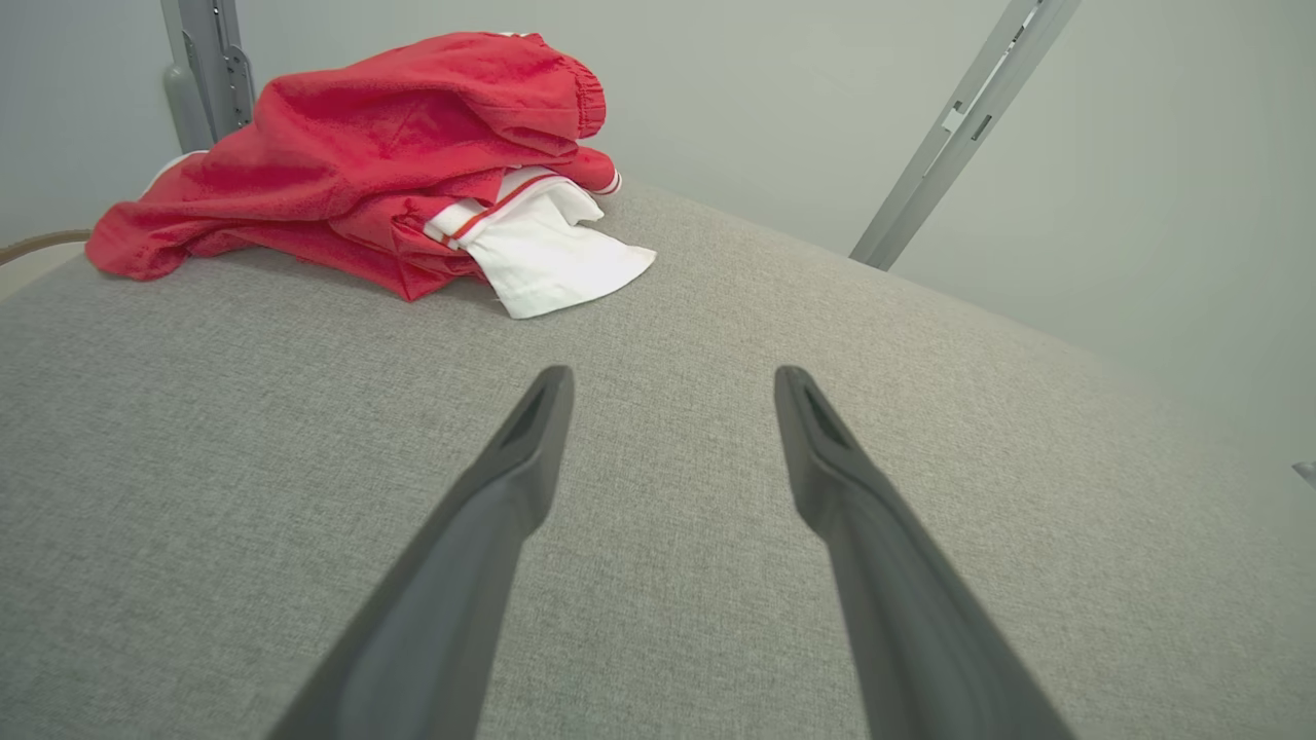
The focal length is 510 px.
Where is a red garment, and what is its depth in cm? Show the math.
Location: (386, 137)
Edges: (319, 72), (372, 280)
Size in the image = √((372 - 319)² + (280 - 72)²) = 215 px
Real size ≈ 9.7 cm
Distance = focal length · real size / size in the image = 510 · 9.7 / 215 = 23.0 cm
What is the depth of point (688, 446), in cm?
25.0
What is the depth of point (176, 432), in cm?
18.7
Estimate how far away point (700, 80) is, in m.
0.68
